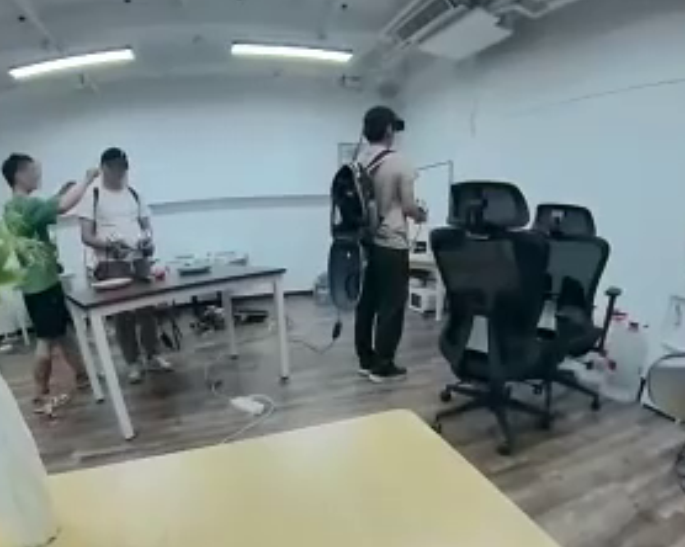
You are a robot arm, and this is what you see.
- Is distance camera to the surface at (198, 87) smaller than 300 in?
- Yes
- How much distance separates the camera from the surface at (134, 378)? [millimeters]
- 2597 mm from the camera.
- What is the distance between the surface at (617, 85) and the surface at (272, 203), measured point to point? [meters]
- I'd say 4.438 m.
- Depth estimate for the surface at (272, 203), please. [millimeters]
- Close to 5692 mm.
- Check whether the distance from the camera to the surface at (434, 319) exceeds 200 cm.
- Yes
